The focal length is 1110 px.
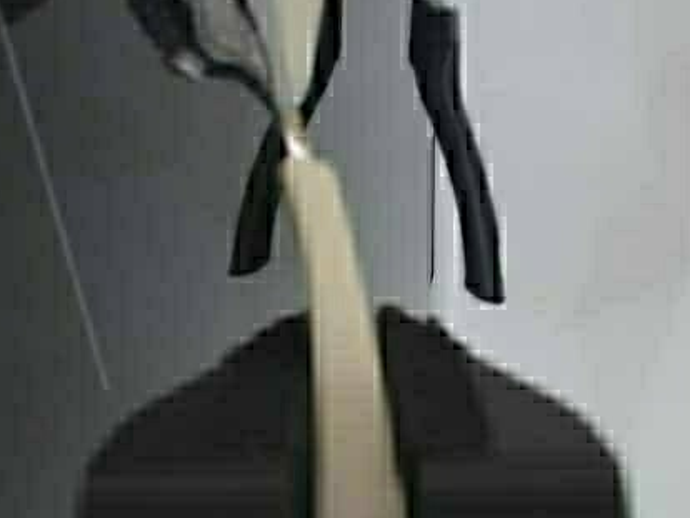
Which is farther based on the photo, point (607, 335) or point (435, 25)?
point (607, 335)

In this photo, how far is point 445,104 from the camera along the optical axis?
1.702ft

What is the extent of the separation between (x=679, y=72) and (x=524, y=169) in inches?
5.30

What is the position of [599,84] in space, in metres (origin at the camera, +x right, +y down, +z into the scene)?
(0.183, -0.126, 0.801)

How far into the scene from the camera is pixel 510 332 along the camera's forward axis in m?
0.927

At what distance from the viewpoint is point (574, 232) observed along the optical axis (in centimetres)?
86.8

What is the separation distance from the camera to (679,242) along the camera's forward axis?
0.850 metres

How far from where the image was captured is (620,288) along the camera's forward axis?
34.74 inches

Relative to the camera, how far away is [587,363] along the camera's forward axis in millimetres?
925

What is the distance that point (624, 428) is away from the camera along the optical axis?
943 mm

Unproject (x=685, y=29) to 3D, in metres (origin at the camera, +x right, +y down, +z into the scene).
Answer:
(0.235, -0.159, 0.766)

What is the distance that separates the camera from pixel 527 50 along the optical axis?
2.629 feet

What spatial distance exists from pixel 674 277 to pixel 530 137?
162 mm

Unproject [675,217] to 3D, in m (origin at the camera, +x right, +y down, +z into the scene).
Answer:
(0.252, -0.032, 0.841)

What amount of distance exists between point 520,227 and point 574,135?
0.089m

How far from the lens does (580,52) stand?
2.599 ft

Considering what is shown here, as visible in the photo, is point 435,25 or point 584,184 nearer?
point 435,25

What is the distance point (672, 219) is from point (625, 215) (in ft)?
0.115

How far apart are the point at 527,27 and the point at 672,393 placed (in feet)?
1.101

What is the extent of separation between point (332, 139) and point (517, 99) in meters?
0.342
